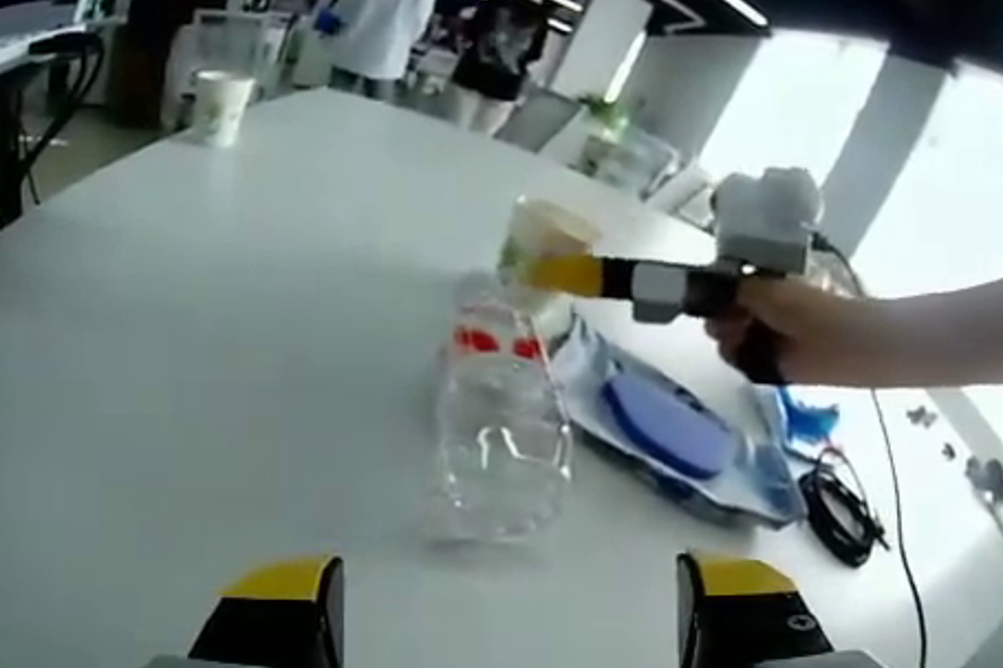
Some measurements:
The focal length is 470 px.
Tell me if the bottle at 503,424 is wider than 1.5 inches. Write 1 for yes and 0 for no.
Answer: 1
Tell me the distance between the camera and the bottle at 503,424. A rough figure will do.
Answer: The bottle at 503,424 sits about 8 inches away.
